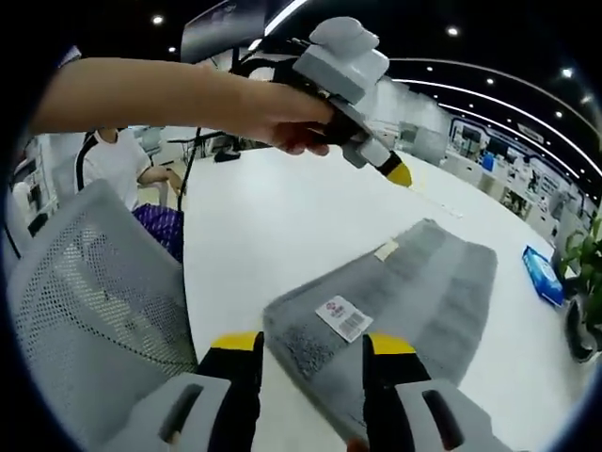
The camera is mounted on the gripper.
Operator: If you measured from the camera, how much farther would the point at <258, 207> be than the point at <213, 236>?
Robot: Roughly 7.3 cm
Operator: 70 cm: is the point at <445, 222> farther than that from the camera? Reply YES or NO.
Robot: NO
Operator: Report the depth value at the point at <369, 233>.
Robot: Roughly 30.8 cm
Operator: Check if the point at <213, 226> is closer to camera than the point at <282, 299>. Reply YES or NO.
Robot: NO
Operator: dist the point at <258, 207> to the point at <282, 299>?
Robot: Roughly 21.0 cm
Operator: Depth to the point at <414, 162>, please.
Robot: Roughly 87.5 cm
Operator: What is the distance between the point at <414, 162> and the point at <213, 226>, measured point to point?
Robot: Roughly 98.7 cm
